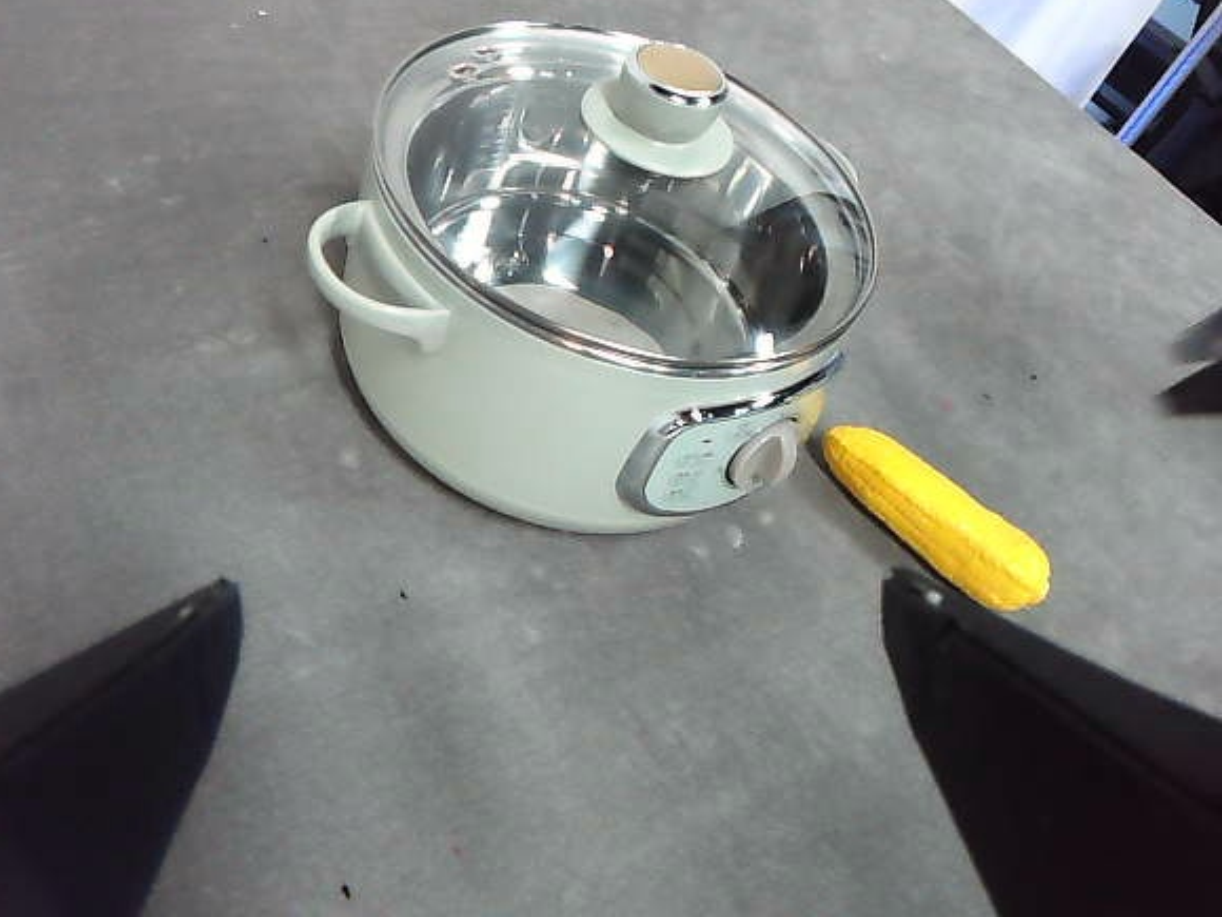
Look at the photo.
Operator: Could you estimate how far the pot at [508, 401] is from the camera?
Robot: 15.4 in
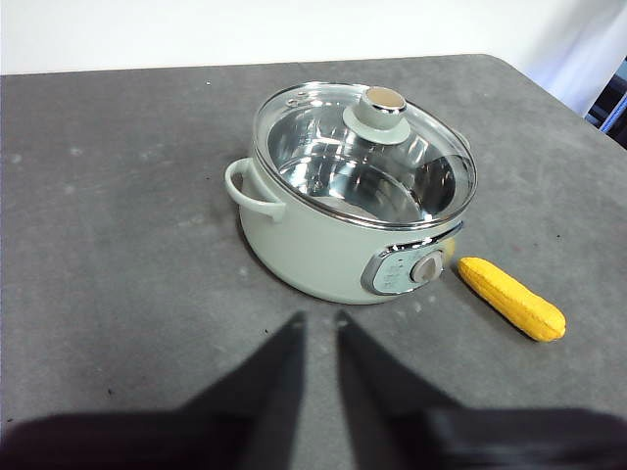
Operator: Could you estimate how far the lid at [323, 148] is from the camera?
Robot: 21.4 in
